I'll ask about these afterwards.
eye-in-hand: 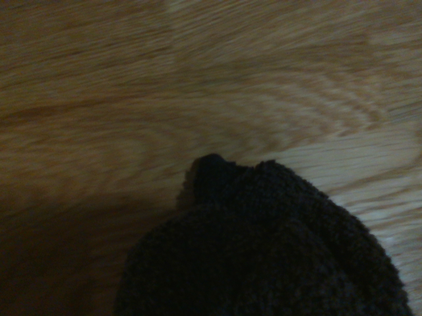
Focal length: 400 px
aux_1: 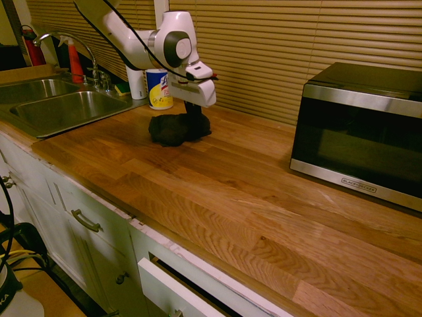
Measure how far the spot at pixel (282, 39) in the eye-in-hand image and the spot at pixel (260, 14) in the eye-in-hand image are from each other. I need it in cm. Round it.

approximately 1 cm

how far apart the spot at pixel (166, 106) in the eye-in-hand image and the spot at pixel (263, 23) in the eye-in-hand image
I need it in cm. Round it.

approximately 4 cm

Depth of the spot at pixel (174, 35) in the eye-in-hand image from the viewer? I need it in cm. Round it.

approximately 12 cm

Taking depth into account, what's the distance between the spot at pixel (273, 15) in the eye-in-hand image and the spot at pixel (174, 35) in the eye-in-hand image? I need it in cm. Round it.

approximately 3 cm

